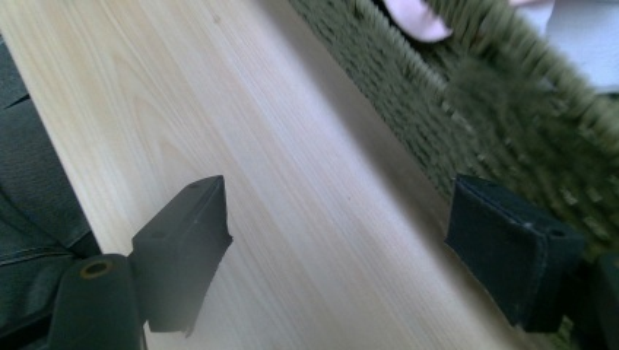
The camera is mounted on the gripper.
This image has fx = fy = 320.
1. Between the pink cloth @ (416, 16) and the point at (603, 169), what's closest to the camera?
The point at (603, 169), I think.
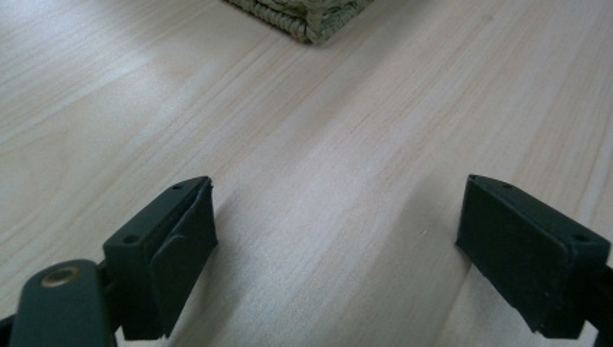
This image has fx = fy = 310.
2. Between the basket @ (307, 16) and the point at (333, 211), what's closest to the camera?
The point at (333, 211), I think.
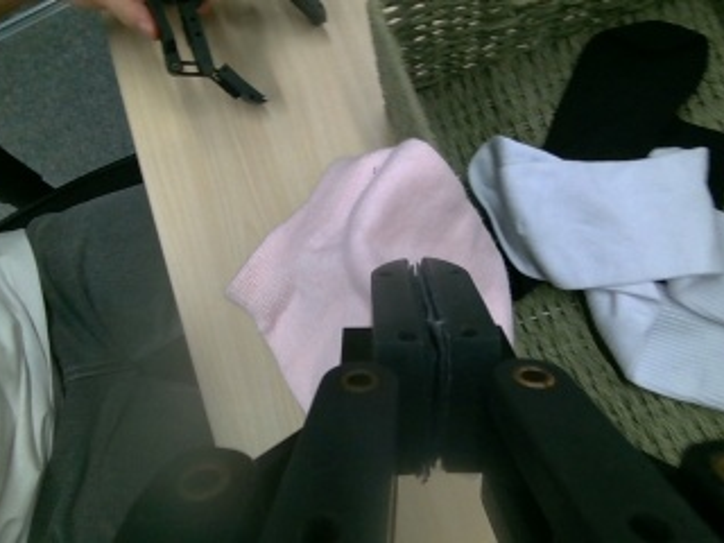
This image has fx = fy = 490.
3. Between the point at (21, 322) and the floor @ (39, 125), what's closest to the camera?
The point at (21, 322), I think.
